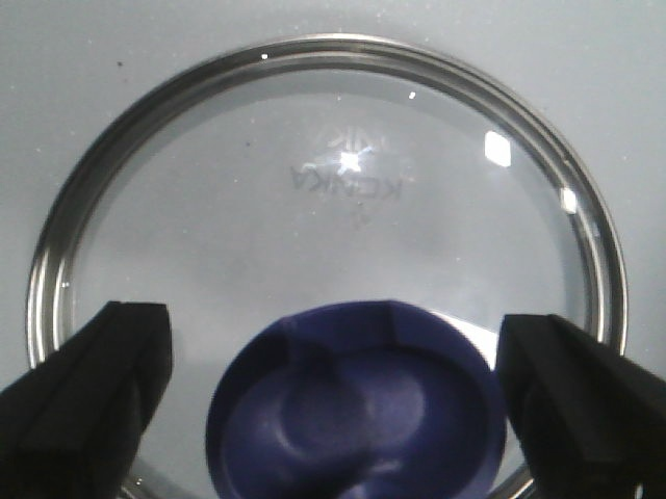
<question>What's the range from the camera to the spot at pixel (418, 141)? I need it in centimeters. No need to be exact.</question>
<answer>15 cm.</answer>
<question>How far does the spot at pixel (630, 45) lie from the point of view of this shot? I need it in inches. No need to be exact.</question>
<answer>6 in.</answer>
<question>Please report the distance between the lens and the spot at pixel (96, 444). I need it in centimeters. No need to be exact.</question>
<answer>7 cm.</answer>
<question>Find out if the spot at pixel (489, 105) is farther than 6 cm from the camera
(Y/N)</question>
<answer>Y.</answer>
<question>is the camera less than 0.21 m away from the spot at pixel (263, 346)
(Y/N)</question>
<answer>Y.</answer>
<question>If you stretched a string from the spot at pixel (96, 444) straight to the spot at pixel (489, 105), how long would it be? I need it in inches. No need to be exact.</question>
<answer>5 in.</answer>
